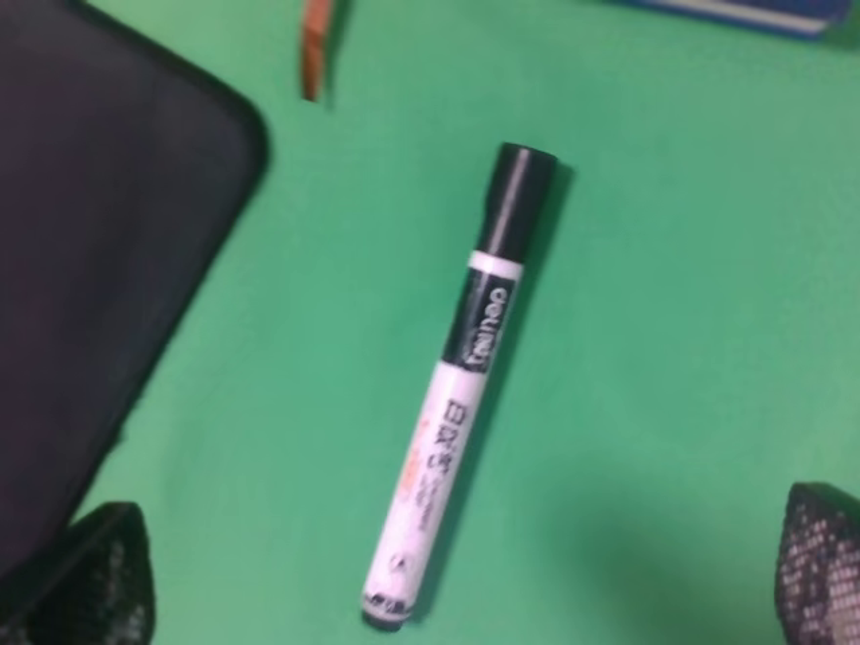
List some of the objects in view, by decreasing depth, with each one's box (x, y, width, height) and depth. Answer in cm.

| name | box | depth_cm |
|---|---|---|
| brown wooden stick | [301, 0, 34, 101] | 24.5 |
| black and white marker | [363, 144, 193, 485] | 23.1 |

